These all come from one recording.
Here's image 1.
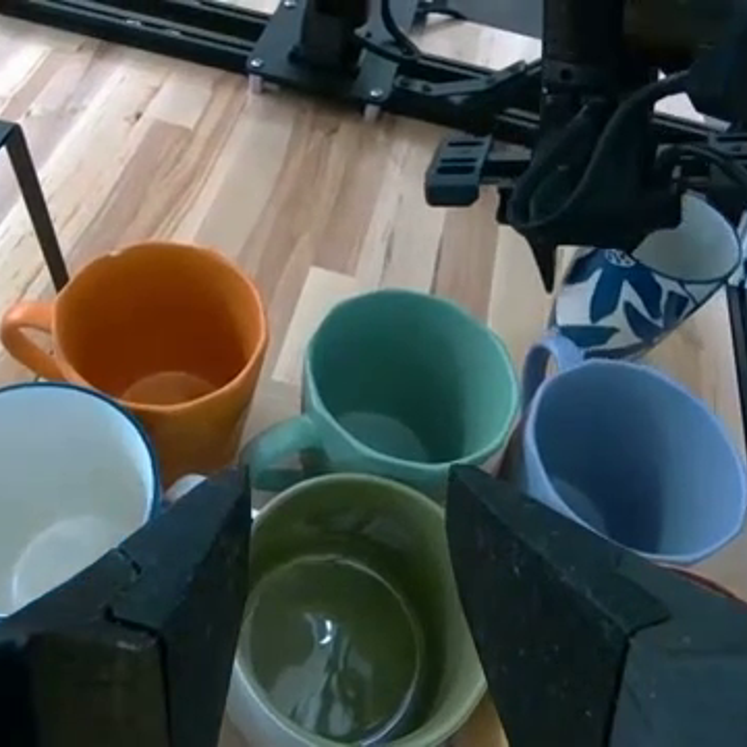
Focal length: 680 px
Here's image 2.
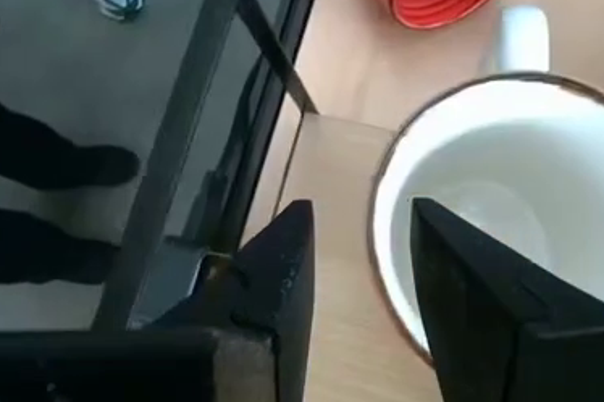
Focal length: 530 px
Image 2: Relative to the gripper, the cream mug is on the right.
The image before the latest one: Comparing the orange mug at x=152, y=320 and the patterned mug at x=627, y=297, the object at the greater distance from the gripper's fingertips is the patterned mug.
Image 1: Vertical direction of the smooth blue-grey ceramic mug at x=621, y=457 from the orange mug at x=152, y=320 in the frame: down
